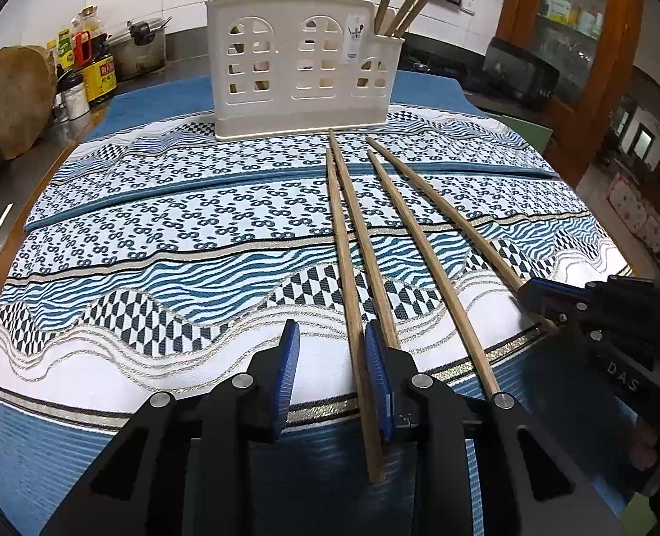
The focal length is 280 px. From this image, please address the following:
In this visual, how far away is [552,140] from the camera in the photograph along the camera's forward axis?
2.667 ft

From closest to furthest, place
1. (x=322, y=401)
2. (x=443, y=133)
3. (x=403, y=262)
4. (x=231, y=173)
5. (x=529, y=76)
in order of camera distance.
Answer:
(x=322, y=401) → (x=403, y=262) → (x=231, y=173) → (x=443, y=133) → (x=529, y=76)

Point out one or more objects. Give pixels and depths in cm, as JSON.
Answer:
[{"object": "blue-and-white patterned mat", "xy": [149, 259], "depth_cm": 14.8}, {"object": "cream utensil holder", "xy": [302, 66], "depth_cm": 20.0}]

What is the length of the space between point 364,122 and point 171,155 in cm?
20.3

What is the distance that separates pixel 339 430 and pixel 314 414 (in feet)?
0.043

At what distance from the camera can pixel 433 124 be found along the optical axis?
0.310m

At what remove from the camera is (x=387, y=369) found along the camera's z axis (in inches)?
3.44

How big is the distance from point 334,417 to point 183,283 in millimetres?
107

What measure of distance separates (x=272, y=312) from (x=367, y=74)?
24.0 centimetres

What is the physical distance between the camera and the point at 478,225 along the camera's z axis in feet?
0.644

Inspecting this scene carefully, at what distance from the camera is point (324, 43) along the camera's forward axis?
0.186 meters

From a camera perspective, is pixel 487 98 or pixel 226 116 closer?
pixel 226 116

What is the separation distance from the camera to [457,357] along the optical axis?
0.132 meters

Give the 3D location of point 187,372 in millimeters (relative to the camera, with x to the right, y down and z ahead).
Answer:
(-68, 50, 114)

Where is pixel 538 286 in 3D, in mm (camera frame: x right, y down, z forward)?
(128, 13, 135)

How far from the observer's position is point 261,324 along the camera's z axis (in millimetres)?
134

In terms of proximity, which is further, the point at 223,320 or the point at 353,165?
the point at 353,165

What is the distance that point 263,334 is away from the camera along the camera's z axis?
131mm
